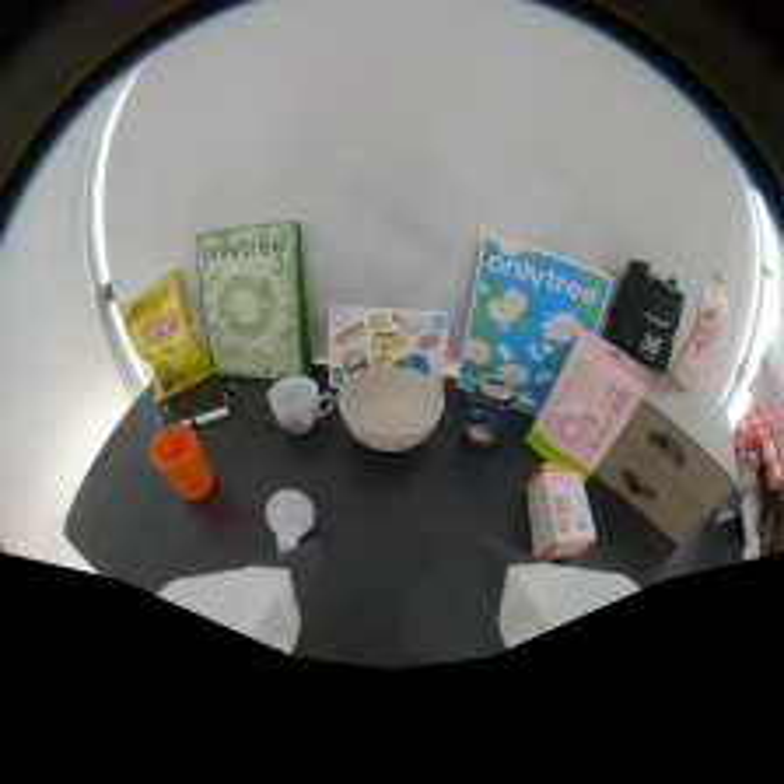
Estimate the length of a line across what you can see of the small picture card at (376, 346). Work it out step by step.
Actual size ≈ 20.2 cm
Endpoints: (330, 346), (446, 346)
Size in pixels = 446 - 330 = 116 px
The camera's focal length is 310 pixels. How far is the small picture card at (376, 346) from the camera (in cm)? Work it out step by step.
Depth = focal length × actual size / size in pixels = 310 × 20.2 / 116 = 54.0 cm
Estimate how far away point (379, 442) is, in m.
0.39
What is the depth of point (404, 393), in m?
0.49
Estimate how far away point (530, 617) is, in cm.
6.9
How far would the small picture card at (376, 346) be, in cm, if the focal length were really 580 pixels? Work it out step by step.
Depth = focal length × actual size / size in pixels = 580 × 20.2 / 116 = 101.0 cm
